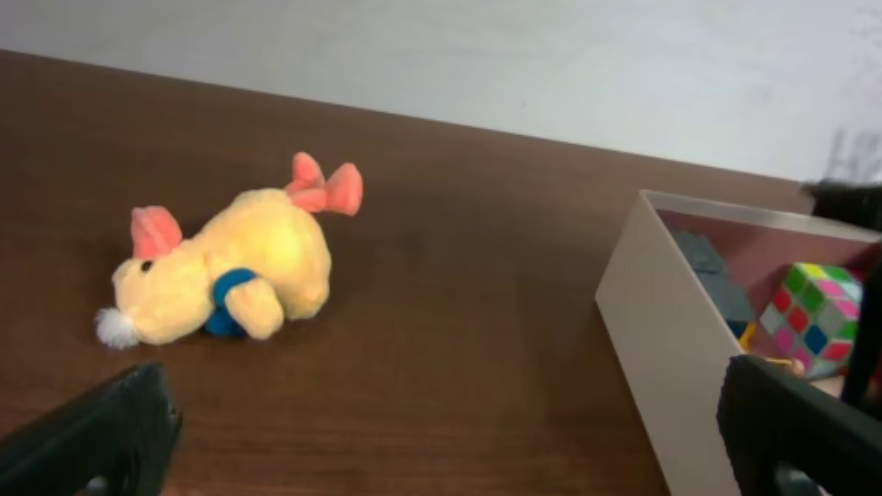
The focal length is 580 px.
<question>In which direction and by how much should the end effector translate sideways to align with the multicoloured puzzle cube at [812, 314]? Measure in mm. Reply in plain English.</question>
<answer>The lateral move that lines the hand up with the multicoloured puzzle cube at [812, 314] is 238 millimetres right.</answer>
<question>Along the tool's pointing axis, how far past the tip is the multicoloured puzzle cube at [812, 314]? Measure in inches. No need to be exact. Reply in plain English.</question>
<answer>Only counting the approach direction, the multicoloured puzzle cube at [812, 314] is forward of the fingertip plane by 9 inches.</answer>
